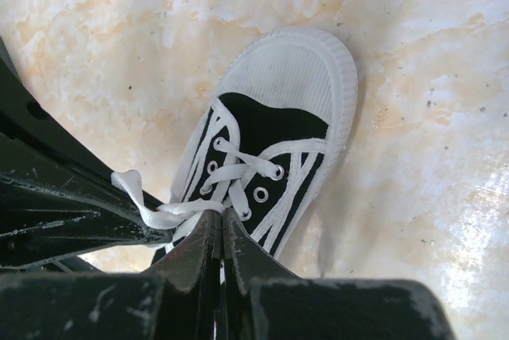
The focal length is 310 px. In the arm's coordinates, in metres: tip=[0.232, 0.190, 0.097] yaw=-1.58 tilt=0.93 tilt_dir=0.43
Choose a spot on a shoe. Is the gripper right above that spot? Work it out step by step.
Shoe: at (270, 134)
Where the gripper would land: (248, 205)
Error right in the image: about 0.010 m
Error up in the image: about 0.040 m
Image right, in the arm's axes = (cos(yaw), sin(yaw)) = (cos(-1.58), sin(-1.58)) = (-0.009, -1.000)
Image up, in the arm's axes = (-sin(yaw), cos(yaw)) = (1.000, -0.009)
Move = error right * image right + error up * image up = 0.010 * (-0.009, -1.000) + 0.040 * (1.000, -0.009) = (0.040, -0.010) m
Goal = tip + move = (0.232, 0.190) + (0.040, -0.010) = (0.272, 0.180) m
Length of the move = sqrt(0.040^2 + (-0.010)^2) = 0.041 m
Lined up (within 0.02 m)? 0.041 >= 0.02, so no
